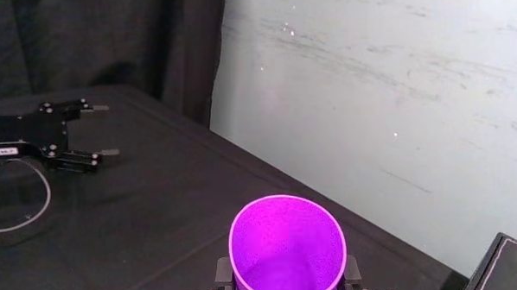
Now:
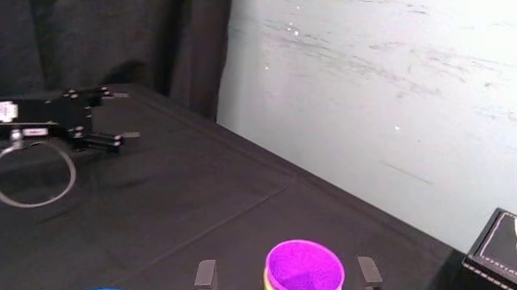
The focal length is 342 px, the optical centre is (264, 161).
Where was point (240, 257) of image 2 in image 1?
hidden
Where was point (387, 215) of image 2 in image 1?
[383, 232]
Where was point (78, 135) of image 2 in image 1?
[51, 154]
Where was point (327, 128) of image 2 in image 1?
[323, 132]
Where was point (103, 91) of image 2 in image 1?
[82, 103]
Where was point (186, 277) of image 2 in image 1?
out of view
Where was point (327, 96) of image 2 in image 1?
[323, 99]
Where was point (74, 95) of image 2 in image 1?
[49, 109]
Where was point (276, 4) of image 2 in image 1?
[271, 3]
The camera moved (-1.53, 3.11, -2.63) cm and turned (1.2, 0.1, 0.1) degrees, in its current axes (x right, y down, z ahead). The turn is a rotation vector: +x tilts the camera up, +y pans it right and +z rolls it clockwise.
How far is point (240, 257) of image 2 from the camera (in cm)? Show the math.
In image 1: hidden, so can't triangulate
Depth by eye ≈ 40.5 cm
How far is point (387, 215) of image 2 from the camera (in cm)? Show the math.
In image 1: (383, 232)
Lens distortion: small
Corrected for the turn = (383, 232) rotated by (-1.2, -0.1, -0.1) degrees = (383, 239)
Parallax in y = 239 - 215 = 24 px
Pixels from centre = 239 - 161 = 78 px
Depth = (focal length * move down - pixels from centre * move ahead) / parallax = (342 * 3.11 - 78 * (-2.63)) / 24 = (1063.62 - (-205.14)) / 24 = 1268.76 / 24 = 52.9 cm
